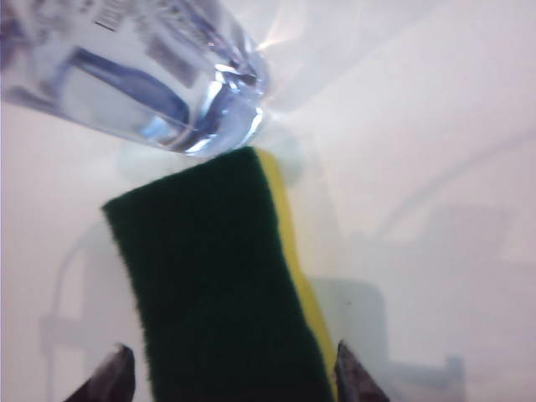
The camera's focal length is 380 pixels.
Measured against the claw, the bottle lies left.
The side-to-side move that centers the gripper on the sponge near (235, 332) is 5 millimetres to the left.
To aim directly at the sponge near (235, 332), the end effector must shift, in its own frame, down.
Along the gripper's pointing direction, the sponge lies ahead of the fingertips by 32 millimetres.
